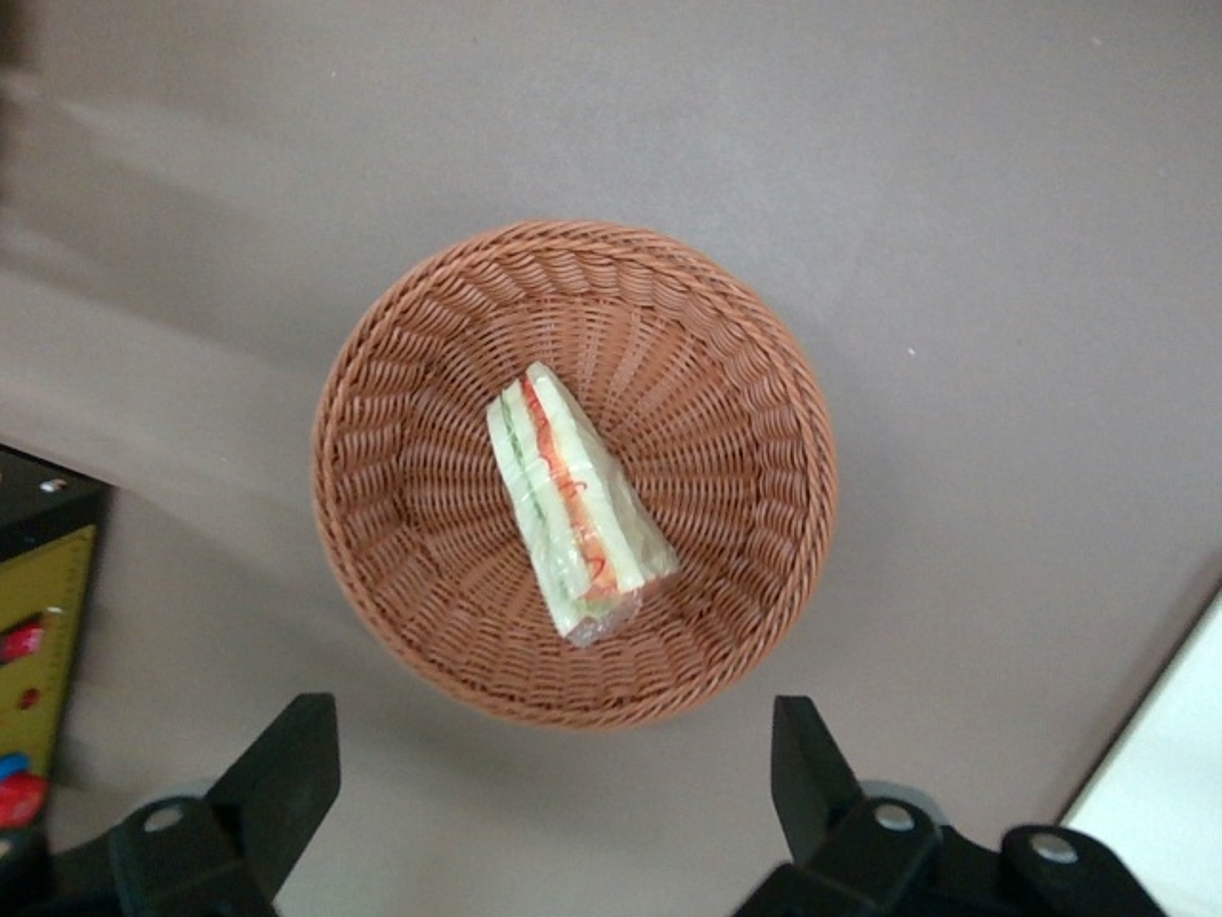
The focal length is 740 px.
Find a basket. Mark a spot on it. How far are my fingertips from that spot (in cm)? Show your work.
Where the fingertips would meet: at (561, 705), depth ~ 16.3 cm
Basket: at (690, 377), depth ~ 43.1 cm
Ahead = object depth - fingertip depth = 43.1 - 16.3 = 26.8 cm
Right of the fingertips ~ 5.5 cm
Down from the fingertips ~ -10.5 cm
Total distance = sqrt(ahead**2 + right**2 + down**2) = sqrt(26.8**2 + 5.5**2 + (-10.5)**2) = 29.3 cm
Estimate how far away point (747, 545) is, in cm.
45.3
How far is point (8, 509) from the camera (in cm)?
41.4
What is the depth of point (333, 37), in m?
0.41
